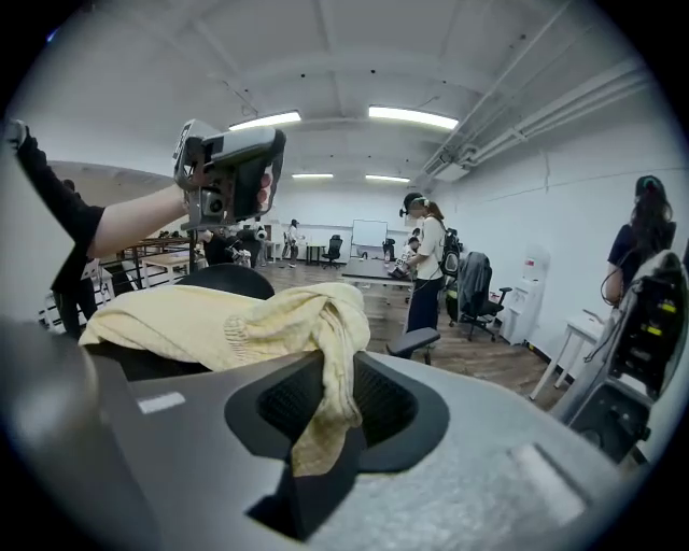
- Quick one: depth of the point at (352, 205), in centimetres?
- 503.6 centimetres.
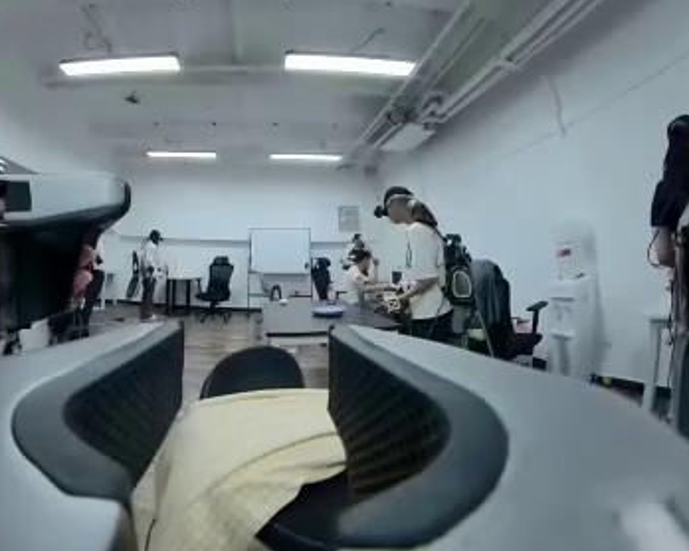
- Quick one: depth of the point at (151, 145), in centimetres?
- 418.4 centimetres.
